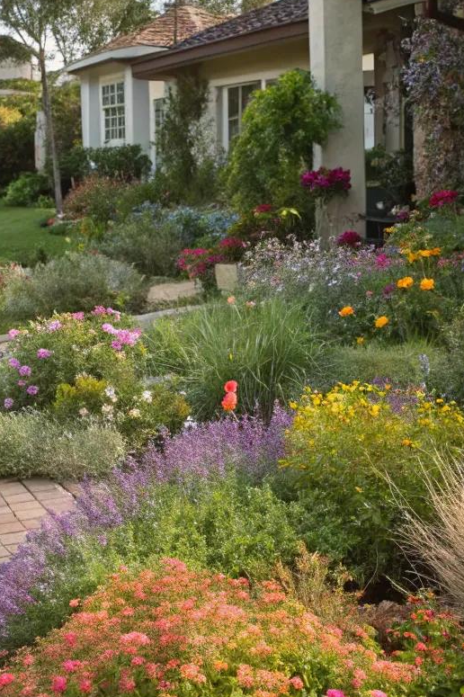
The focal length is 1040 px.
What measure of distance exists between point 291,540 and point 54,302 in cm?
727

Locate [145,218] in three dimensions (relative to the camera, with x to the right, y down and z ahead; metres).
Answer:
(-1.31, -1.97, 15.74)

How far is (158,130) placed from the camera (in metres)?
19.1

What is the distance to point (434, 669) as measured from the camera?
10.1 feet

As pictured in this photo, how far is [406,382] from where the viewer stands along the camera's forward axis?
5.93 metres

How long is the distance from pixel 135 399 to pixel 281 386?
3.03ft

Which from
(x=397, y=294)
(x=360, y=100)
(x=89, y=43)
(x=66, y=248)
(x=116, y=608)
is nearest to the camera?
(x=116, y=608)

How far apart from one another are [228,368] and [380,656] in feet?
11.4

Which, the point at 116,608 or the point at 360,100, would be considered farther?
the point at 360,100

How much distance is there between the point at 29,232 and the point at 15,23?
214 inches

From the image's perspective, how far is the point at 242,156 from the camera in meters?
13.4

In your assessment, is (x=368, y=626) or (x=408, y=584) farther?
(x=408, y=584)

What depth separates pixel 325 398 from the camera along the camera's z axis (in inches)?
206

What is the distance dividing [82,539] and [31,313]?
722 centimetres

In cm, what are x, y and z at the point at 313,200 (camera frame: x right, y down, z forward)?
(102, -185, 1286)

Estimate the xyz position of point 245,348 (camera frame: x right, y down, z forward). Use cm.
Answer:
(9, 0, 651)

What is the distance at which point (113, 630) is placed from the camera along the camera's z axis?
2.89m

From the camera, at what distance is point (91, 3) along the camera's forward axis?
22131 mm

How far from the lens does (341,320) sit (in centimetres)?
784

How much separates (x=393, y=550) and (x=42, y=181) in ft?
76.0

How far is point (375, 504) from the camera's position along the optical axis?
409 cm

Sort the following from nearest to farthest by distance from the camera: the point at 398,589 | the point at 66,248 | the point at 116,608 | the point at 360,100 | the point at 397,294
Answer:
the point at 116,608 < the point at 398,589 < the point at 397,294 < the point at 360,100 < the point at 66,248
